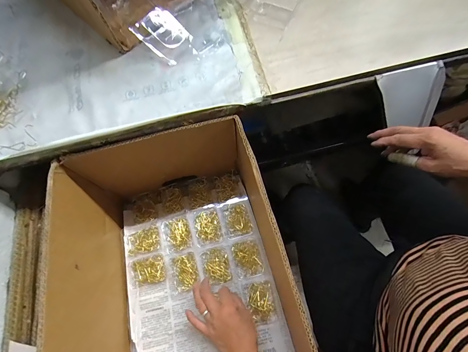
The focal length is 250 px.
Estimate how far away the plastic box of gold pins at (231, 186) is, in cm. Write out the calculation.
Edges: (215, 197), (244, 187)
Real size ≈ 7.1 cm
Size in pixels = √((244 - 215)² + (197 - 187)²) = 31 px
Depth = focal length × real size / size in pixels = 250 × 7.1 / 31 = 57.3 cm
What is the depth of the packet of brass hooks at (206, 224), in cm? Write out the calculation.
Edges: (204, 210), (211, 243)
Real size ≈ 7.5 cm
Size in pixels = √((211 - 204)² + (243 - 210)²) = 34 px
Depth = focal length × real size / size in pixels = 250 × 7.5 / 34 = 55.1 cm
